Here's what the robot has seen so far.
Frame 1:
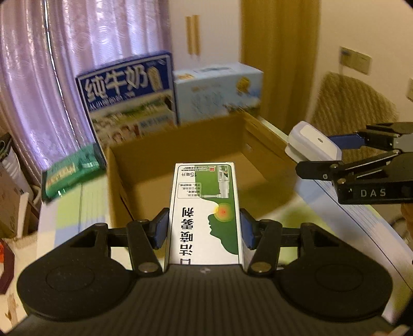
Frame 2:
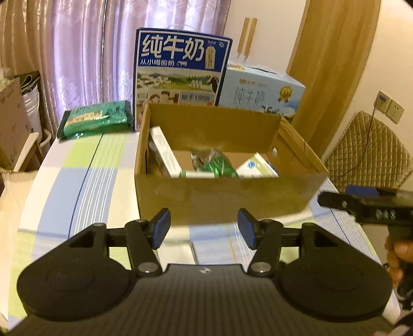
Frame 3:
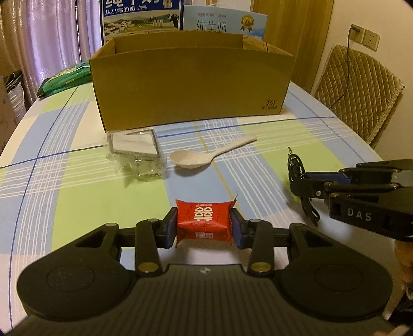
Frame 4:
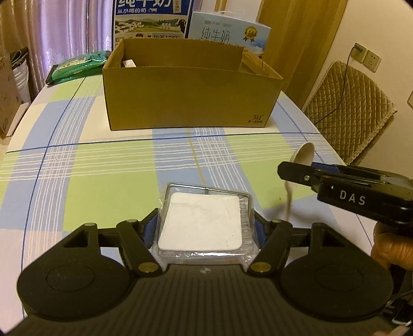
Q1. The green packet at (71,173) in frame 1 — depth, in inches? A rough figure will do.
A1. 17 inches

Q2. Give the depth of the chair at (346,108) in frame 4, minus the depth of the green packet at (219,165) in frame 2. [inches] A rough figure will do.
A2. 14 inches

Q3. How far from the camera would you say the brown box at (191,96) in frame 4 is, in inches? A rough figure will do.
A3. 12 inches

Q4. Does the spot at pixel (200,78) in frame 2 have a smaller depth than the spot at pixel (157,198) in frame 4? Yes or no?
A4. no

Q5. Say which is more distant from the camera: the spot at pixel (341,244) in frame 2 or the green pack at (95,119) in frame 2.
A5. the green pack at (95,119) in frame 2

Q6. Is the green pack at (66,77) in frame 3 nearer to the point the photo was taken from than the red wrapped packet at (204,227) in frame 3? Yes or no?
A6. no

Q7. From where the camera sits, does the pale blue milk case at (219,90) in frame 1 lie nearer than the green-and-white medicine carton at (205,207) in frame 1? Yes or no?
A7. no

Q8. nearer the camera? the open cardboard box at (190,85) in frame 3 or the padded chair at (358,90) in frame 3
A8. the open cardboard box

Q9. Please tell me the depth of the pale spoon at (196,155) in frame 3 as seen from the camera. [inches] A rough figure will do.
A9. 10 inches

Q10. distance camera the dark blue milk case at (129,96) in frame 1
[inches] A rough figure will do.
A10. 16 inches

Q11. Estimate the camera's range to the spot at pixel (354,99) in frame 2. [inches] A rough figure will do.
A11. 29 inches

